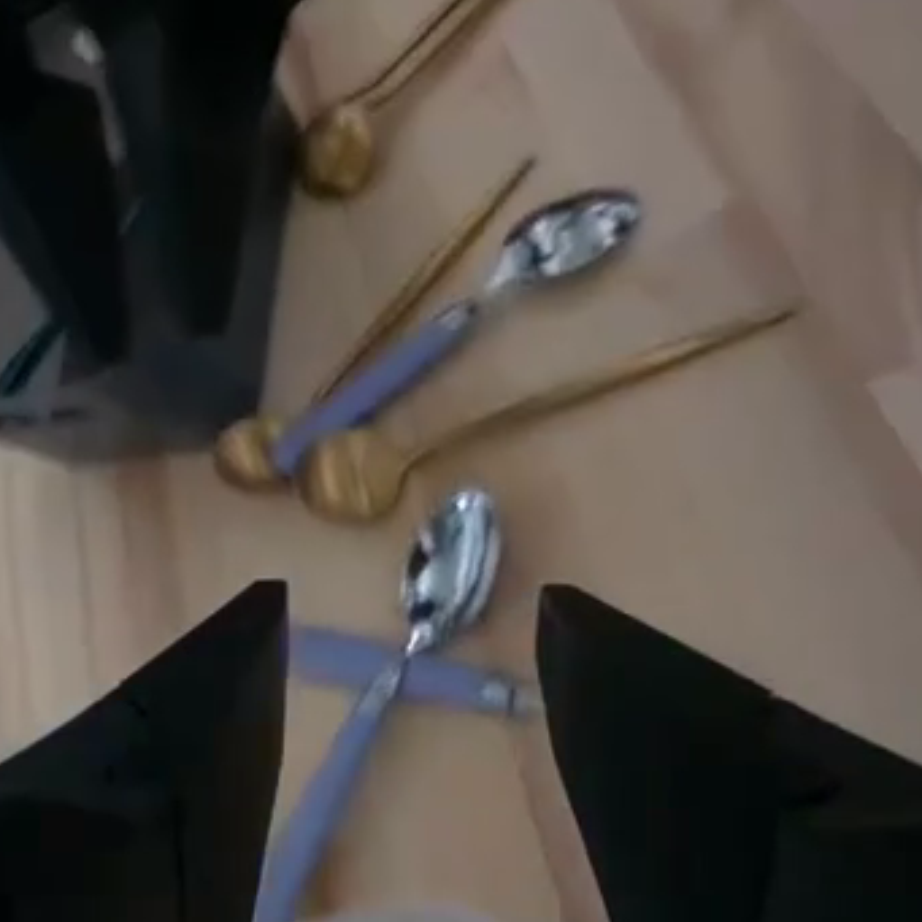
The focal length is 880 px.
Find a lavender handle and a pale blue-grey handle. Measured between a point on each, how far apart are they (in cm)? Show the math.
Lavender handle: at (333, 658), depth ≈ 29.8 cm
Pale blue-grey handle: at (417, 352), depth ≈ 32.0 cm
Difference in the image plane ≈ 11.1 cm
Depth difference = 32.0 − 29.8 = 2.2 cm
Total distance = √(difference in the image plane² + depth difference²) = √(11.1² + 2.2²) = 11.3 cm
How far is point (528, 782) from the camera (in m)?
0.259
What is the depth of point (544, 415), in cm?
29.7
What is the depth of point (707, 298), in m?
0.285
